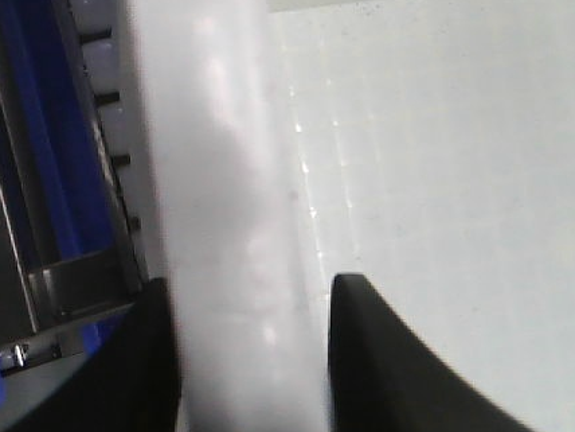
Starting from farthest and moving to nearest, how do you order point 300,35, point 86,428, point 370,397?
point 300,35 → point 370,397 → point 86,428

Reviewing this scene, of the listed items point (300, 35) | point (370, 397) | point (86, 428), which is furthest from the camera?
point (300, 35)

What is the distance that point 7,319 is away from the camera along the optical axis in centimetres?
33.0

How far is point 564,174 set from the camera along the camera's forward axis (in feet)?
1.071

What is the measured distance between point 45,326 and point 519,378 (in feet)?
0.759

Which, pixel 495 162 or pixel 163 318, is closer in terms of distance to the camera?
pixel 163 318

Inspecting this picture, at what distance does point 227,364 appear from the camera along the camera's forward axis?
0.091 m

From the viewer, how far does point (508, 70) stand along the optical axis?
0.320 metres

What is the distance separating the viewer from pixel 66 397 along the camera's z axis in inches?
3.20

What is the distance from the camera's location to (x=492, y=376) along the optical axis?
0.313m

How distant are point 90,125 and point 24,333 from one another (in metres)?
0.110

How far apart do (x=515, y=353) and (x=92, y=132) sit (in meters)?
0.237

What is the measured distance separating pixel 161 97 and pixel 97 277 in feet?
0.954

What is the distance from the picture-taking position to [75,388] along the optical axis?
0.272 feet

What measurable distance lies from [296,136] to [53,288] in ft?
0.520

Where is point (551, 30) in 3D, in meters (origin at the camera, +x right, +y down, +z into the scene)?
(0.129, -0.091, 0.325)

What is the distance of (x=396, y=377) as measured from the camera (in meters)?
0.087

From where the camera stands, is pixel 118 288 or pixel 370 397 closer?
pixel 370 397

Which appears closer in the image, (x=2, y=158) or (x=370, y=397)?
(x=370, y=397)

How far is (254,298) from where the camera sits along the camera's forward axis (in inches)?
3.59

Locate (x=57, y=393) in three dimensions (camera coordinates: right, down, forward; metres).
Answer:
(-0.027, 0.021, 0.079)

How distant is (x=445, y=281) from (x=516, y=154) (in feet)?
0.233

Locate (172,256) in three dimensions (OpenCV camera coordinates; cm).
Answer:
(-1.6, 0.5, 9.0)
